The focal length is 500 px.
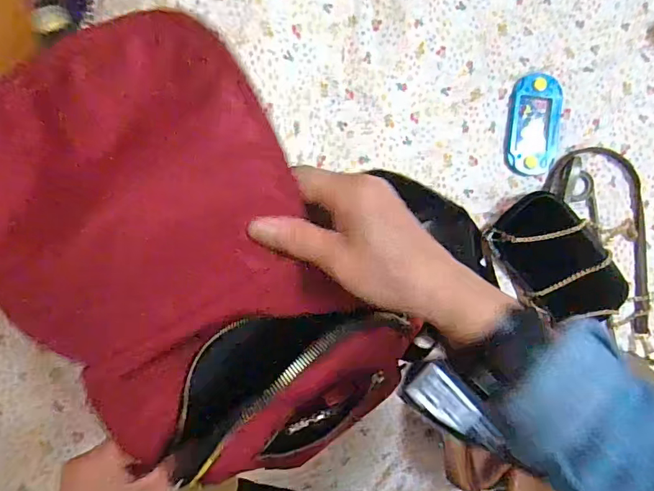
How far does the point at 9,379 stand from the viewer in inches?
23.19

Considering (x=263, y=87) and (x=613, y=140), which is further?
(x=613, y=140)

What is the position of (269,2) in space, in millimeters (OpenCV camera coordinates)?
(-60, -265, 568)

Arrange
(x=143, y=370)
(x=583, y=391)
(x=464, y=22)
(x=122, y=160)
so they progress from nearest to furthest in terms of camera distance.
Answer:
(x=583, y=391), (x=122, y=160), (x=143, y=370), (x=464, y=22)

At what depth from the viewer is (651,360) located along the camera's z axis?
0.63 metres

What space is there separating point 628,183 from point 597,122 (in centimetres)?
9.3

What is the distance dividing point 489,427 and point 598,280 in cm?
42.3

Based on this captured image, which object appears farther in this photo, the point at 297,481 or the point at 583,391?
the point at 297,481

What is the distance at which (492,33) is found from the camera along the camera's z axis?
63.8cm

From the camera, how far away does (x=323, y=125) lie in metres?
0.62

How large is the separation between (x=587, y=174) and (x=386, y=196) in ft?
1.51

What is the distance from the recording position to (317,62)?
60.2 cm

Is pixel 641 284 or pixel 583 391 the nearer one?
pixel 583 391

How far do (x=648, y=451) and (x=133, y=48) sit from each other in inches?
14.53

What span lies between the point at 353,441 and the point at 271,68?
0.48 m

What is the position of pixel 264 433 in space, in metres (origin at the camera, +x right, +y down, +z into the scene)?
(-0.060, 0.185, 0.488)

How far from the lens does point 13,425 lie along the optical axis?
60.0 cm

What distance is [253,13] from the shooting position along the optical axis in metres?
0.57

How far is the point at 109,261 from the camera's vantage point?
12.98 inches

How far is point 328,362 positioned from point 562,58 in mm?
495

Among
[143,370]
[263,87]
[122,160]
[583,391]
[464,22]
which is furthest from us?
[464,22]

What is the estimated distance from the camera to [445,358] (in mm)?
296

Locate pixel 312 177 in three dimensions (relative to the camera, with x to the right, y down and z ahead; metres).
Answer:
(-0.008, -0.041, 0.310)
